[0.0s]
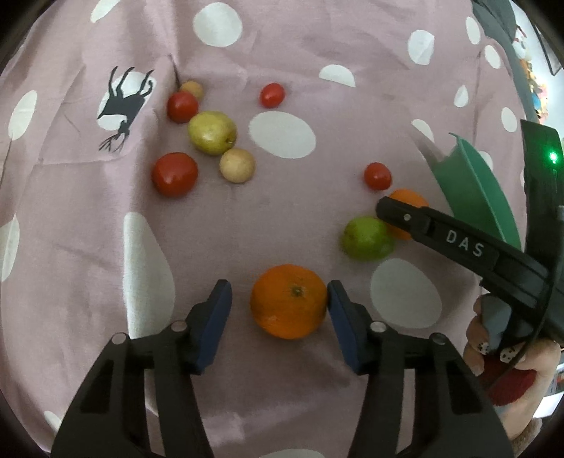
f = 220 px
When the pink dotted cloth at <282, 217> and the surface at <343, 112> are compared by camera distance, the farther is the surface at <343, 112>.
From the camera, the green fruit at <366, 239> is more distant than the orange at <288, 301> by 0.039 metres.
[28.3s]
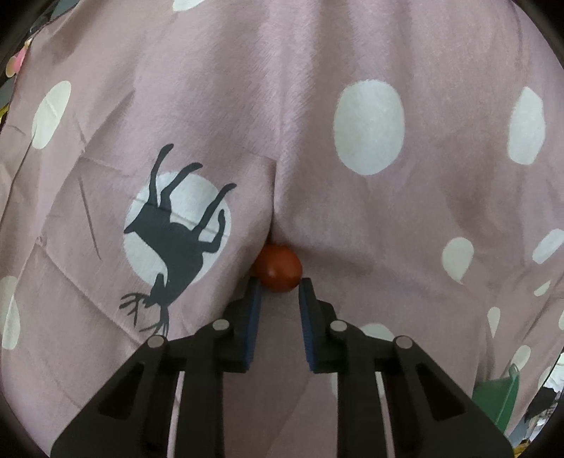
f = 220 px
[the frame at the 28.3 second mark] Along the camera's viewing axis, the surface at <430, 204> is 0.171 metres out.
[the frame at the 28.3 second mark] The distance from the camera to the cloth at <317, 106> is 0.105 metres.
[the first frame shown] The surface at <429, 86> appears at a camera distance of 0.278 metres.
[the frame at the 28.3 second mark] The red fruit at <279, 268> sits 0.115 metres from the camera.
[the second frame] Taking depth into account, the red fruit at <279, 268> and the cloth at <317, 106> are 0.093 metres apart.
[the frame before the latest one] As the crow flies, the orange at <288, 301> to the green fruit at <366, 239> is 0.072 metres.
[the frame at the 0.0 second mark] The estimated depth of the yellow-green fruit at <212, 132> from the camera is 0.137 metres.
